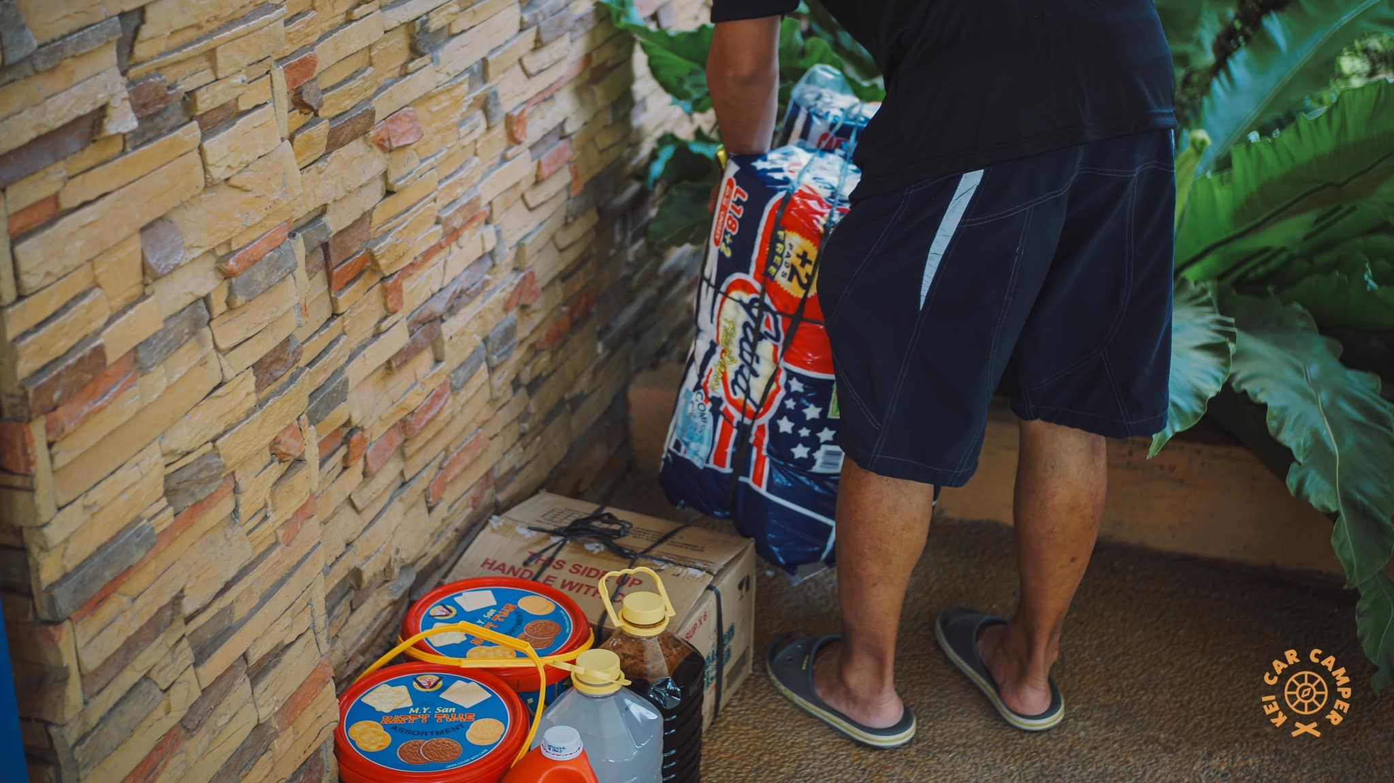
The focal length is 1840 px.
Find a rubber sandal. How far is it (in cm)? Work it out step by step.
Location: (807, 700)
Edge pixels: (768, 651), (896, 747)
Apparent size = √((896 - 768)² + (747 - 651)²) = 160 px
Physical size ≈ 23.1 cm
Distance = focal length · physical size / apparent size = 1840 · 23.1 / 160 = 265.6 cm
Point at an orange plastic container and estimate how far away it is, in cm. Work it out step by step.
Location: (504, 617)
Edge pixels: (408, 611), (589, 643)
Apparent size = √((589 - 408)² + (643 - 611)²) = 184 px
Physical size ≈ 24.5 cm
Distance = focal length · physical size / apparent size = 1840 · 24.5 / 184 = 245.0 cm
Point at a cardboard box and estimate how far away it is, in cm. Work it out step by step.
Location: (678, 562)
Edge pixels: (485, 523), (753, 620)
Apparent size = √((753 - 485)² + (620 - 523)²) = 285 px
Physical size ≈ 40.3 cm
Distance = focal length · physical size / apparent size = 1840 · 40.3 / 285 = 260.2 cm
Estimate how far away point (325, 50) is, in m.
2.166
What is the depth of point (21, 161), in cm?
172.6
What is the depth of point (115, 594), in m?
1.871
